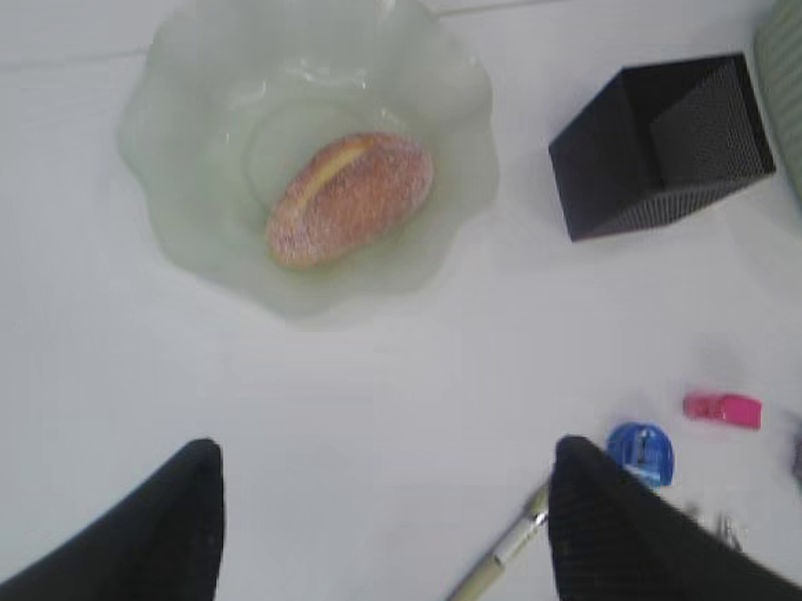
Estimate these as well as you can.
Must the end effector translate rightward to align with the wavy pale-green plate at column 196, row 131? No.
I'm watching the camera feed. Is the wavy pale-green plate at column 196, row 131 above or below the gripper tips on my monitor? Above.
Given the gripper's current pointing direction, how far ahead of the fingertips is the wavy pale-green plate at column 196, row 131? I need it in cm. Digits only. 32.7
